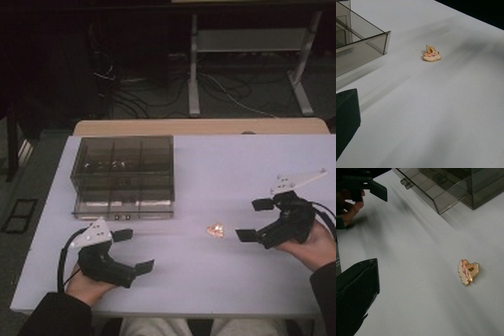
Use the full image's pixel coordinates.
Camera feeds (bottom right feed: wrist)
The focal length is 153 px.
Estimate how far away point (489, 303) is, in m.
0.182
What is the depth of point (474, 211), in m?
0.278
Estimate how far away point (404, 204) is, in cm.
34.7
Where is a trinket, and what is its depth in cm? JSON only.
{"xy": [467, 271], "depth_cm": 20.5}
